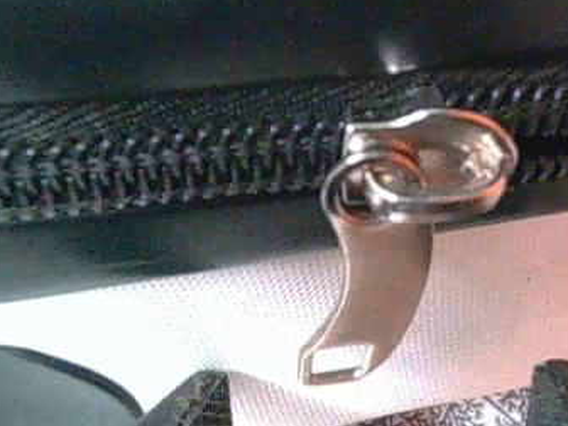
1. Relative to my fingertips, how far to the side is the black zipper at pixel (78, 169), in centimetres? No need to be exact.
3 cm left
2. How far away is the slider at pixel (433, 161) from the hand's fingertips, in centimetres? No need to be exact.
roughly 4 cm
